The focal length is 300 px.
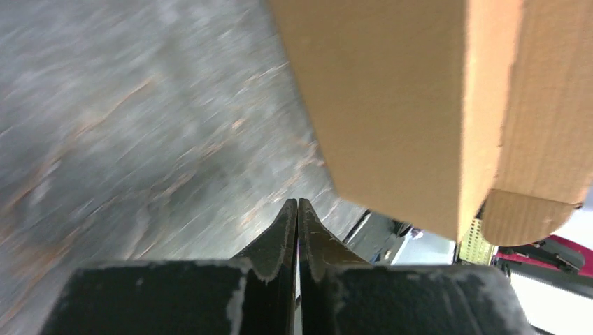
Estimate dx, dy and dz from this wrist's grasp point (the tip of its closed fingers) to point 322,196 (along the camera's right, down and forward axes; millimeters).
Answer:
(17, 2, 70)

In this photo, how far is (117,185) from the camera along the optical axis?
106mm

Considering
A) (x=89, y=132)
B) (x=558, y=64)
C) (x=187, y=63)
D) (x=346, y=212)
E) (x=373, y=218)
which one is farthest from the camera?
(x=373, y=218)

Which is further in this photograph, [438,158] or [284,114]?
[284,114]

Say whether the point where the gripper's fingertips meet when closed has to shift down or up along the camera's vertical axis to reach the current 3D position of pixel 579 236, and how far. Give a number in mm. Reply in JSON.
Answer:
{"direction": "down", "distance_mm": 53}

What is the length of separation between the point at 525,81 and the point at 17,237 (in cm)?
21.7

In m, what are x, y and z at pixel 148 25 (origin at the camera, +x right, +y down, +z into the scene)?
(-0.052, -0.049, 0.103)

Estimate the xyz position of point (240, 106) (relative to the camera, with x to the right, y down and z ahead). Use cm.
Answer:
(-2.9, -2.9, 14.3)

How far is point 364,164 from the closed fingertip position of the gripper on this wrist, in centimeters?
5.6

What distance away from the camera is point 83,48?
0.296 feet

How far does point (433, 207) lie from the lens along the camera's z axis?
0.557 feet

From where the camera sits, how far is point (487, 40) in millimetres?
110

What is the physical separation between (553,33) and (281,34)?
123mm

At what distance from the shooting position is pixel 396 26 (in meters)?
0.110

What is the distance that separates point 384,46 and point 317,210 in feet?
0.421

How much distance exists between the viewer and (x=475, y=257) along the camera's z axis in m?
0.953

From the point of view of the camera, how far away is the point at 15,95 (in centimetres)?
8.1

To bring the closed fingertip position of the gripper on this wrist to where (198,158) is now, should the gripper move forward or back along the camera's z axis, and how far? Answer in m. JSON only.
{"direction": "back", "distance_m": 0.019}

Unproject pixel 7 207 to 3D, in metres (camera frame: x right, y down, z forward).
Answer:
(-0.082, 0.011, 0.084)

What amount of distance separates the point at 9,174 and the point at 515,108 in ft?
0.712

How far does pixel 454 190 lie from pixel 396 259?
0.276 meters

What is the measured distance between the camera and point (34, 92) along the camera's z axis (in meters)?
0.083

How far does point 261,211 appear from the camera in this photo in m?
0.170

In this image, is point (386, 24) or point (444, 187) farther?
point (444, 187)

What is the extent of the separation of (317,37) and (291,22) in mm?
15

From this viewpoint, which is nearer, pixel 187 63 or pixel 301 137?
pixel 187 63

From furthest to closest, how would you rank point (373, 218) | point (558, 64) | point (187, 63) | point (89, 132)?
point (373, 218) > point (558, 64) > point (187, 63) > point (89, 132)
